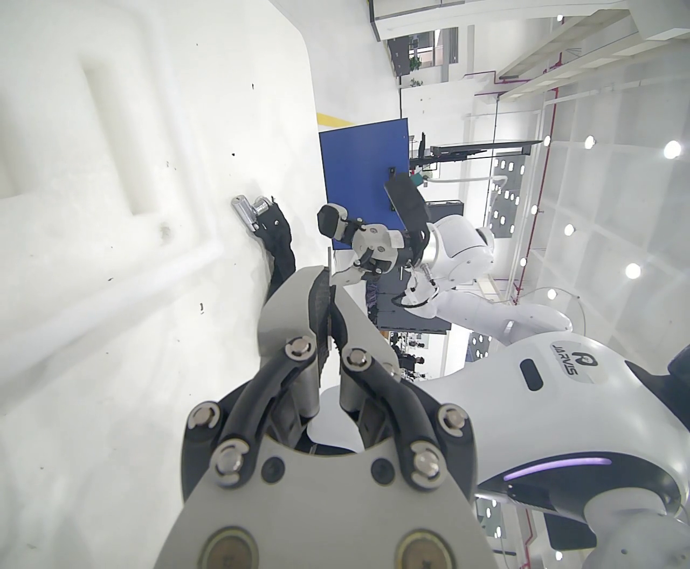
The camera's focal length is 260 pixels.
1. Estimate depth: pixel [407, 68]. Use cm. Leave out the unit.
577.2
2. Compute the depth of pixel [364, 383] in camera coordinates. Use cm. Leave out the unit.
8.2
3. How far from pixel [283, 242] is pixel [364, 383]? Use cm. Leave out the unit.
32.9
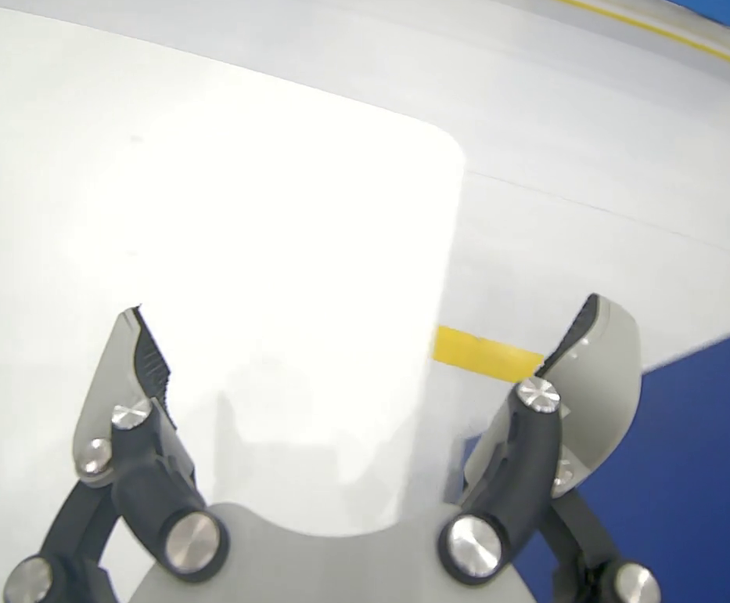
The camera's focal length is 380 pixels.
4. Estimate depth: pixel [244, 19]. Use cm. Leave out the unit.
151.9
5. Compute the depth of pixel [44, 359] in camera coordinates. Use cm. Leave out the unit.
22.5
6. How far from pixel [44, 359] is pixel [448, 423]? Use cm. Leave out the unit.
74.2
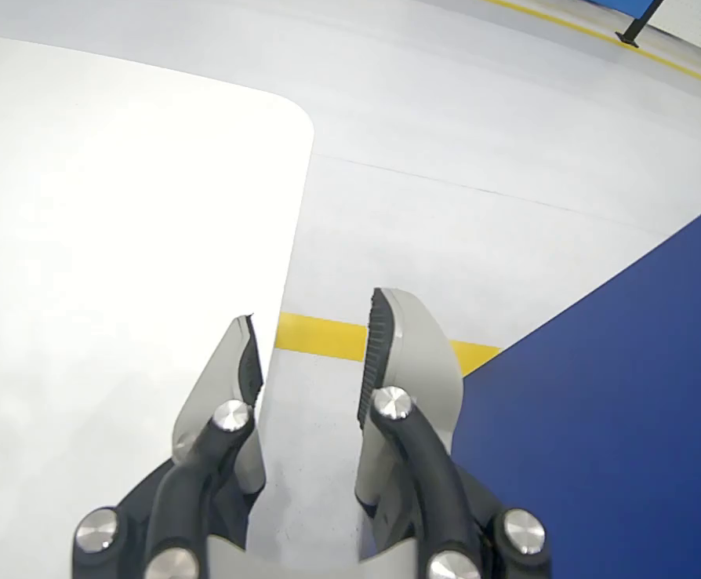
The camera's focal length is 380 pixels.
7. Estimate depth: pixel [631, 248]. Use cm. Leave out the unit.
139.8
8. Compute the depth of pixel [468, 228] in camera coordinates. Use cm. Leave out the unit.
123.5
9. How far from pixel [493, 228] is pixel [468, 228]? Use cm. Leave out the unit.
9.6
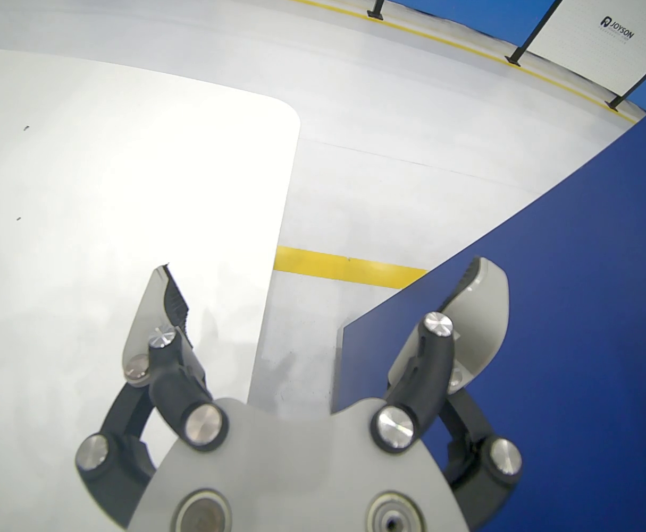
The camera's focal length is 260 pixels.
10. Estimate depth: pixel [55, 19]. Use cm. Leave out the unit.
121.3
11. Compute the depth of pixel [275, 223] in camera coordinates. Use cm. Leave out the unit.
25.5
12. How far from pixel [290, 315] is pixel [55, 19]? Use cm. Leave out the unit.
234.5
